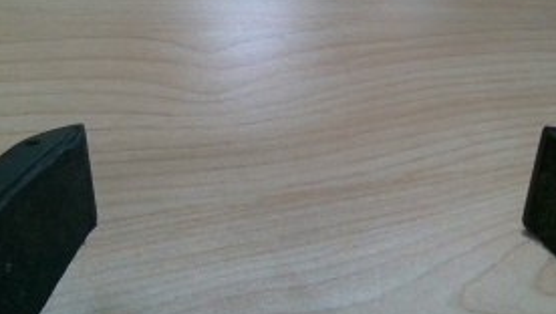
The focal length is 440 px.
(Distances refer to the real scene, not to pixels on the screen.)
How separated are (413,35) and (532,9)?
93mm

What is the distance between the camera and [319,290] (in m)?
0.123

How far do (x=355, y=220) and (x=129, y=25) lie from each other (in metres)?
0.122

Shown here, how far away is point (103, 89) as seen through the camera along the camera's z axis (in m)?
0.155

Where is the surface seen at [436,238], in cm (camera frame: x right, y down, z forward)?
(5.0, 2.6, 14.1)

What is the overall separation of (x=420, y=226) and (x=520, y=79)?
10.9cm

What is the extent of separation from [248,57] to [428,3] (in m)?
0.116

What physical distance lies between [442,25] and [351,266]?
15.0cm

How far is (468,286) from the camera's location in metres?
0.132

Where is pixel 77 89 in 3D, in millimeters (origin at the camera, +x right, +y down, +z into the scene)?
(-72, -24, 153)

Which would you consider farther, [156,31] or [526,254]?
[156,31]

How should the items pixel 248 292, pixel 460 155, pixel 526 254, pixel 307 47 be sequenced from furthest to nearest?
pixel 307 47
pixel 460 155
pixel 526 254
pixel 248 292

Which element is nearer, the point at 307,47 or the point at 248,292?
the point at 248,292

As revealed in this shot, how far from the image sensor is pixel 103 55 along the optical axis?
16.7cm

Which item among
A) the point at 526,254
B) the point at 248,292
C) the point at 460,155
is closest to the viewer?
the point at 248,292

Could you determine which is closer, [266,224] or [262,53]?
[266,224]

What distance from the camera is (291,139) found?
0.512ft

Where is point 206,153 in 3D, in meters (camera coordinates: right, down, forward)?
(-0.024, -0.001, 0.146)

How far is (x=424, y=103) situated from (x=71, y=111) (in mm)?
136

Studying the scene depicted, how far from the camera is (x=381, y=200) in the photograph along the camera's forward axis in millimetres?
147

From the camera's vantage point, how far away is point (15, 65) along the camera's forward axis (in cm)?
15.5

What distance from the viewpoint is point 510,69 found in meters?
0.208

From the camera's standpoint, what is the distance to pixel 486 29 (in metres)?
0.228
